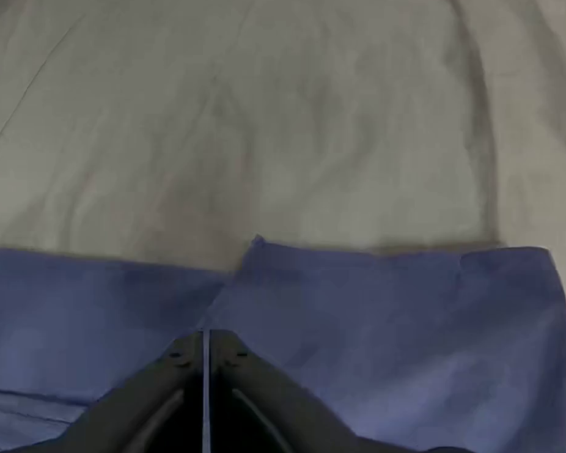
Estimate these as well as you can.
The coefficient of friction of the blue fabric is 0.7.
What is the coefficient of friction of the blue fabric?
The coefficient of friction of the blue fabric is 0.7.

Depth of the spot located at (378,332) from the viewer? A rough figure will do.
~18 centimetres

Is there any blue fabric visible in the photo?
Yes, there is.

Need the closer of the spot at pixel (235,57) and the spot at pixel (418,335) to the camera.
the spot at pixel (418,335)

How far away from the viewer does the spot at pixel (346,189) sit? A rough figure will do.
~22 centimetres

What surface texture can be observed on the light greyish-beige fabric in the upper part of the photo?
The light fabric has soft wrinkles and creases across its surface.

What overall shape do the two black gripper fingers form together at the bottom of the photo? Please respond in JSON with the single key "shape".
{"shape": "inverted V"}

